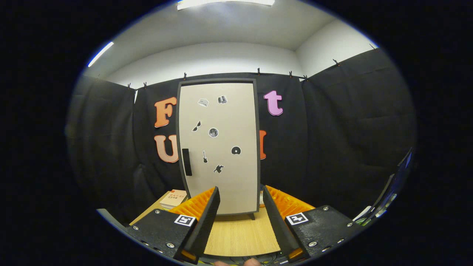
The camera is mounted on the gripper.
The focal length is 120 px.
Operator: Could a parallel gripper set to 8 inches close around the shoe cabinet seen at x=218, y=146?
Robot: no
Operator: distance camera the shoe cabinet seen at x=218, y=146
Robot: Approximately 21.0 inches.
Operator: Depth of the dark vertical handle seen at x=187, y=162 from the viewer?
Robot: Close to 19.7 inches.
